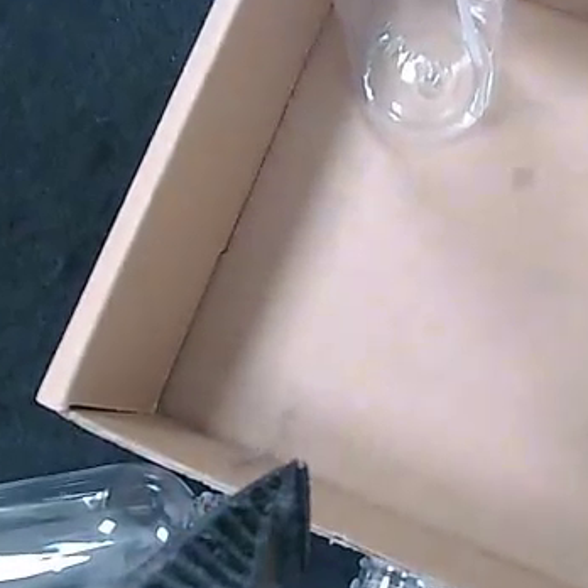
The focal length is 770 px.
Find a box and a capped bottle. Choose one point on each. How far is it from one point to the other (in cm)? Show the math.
Box: pixel (529, 303), depth ≈ 21.2 cm
Capped bottle: pixel (419, 41), depth ≈ 21.6 cm
Offset in the image plane ≈ 8.0 cm
Depth offset = 21.6 − 21.2 = 0.4 cm
Straight-line distance = √(offset in the image plane² + depth offset²) = √(8.0² + 0.4²) = 8.0 cm
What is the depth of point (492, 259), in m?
0.214
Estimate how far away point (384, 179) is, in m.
0.217
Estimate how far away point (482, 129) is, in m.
0.215
